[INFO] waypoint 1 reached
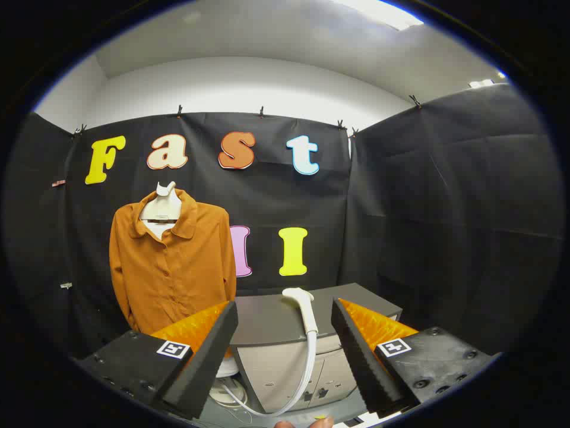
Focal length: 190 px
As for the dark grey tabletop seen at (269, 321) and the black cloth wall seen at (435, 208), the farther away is the black cloth wall.
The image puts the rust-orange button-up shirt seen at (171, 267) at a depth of 19.7 inches.
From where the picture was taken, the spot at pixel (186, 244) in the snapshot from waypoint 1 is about 20.8 inches away.
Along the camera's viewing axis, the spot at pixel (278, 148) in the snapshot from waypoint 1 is 42.3 inches out.
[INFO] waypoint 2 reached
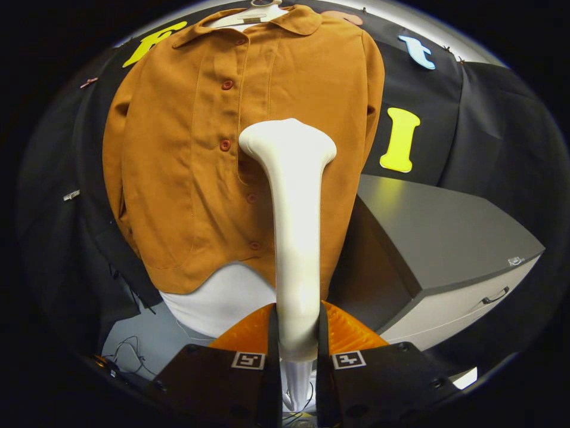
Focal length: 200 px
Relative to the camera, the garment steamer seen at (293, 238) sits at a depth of 5.0 inches.
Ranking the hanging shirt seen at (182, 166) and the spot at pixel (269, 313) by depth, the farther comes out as the hanging shirt seen at (182, 166).
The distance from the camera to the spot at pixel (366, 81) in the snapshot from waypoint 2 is 7.5 inches.
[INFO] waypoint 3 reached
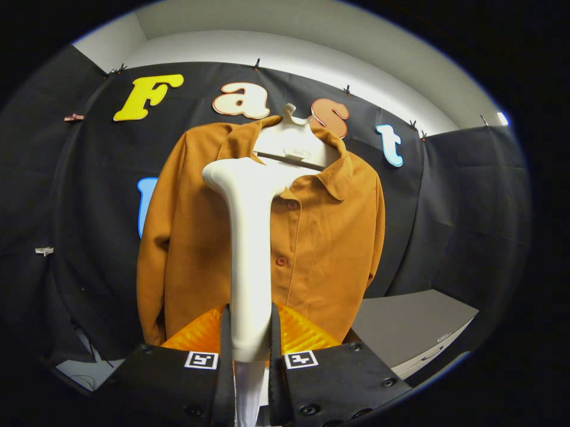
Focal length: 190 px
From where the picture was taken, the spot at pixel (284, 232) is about 11.8 inches away.
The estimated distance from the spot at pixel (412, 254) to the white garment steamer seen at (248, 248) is 46.6 inches.
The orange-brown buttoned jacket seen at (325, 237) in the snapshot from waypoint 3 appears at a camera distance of 12.6 inches.
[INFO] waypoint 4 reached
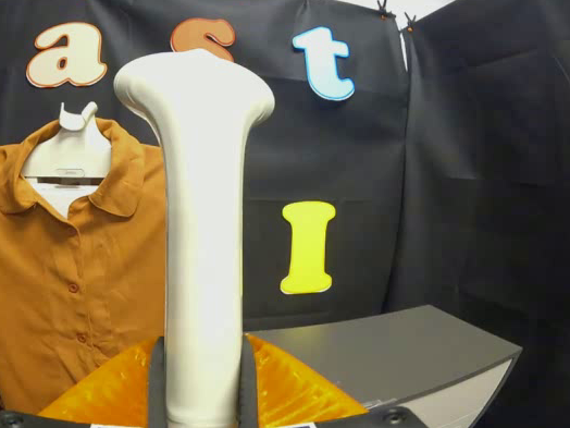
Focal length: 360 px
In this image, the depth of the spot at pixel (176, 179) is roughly 5.0 inches.
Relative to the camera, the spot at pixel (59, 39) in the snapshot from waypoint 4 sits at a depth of 29.4 inches.
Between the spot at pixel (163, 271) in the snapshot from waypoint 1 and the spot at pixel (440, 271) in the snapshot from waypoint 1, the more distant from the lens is the spot at pixel (440, 271) in the snapshot from waypoint 1.
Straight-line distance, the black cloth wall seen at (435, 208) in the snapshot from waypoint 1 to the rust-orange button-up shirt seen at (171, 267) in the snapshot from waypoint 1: 41.3 inches.
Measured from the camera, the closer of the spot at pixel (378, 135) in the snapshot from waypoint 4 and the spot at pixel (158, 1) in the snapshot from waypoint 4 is the spot at pixel (158, 1) in the snapshot from waypoint 4.
